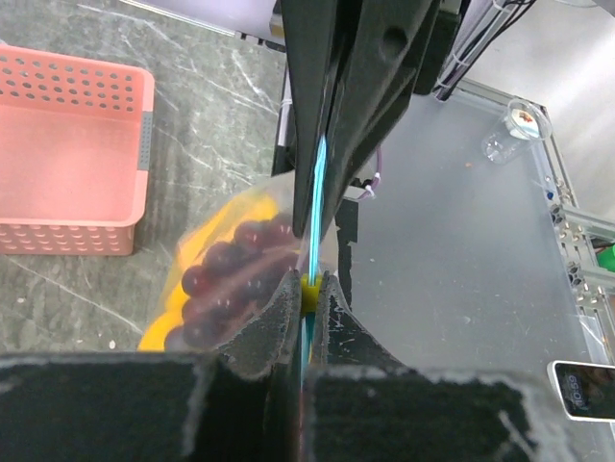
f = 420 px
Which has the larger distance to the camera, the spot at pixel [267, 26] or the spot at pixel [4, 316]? the spot at pixel [267, 26]
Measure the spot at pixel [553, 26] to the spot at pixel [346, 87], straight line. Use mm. 952 millimetres
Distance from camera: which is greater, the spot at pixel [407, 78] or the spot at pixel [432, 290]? the spot at pixel [432, 290]
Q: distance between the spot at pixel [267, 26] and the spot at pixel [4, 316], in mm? 578 millimetres
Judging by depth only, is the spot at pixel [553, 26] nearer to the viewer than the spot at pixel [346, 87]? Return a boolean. false
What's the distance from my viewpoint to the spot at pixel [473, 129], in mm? 769 millimetres
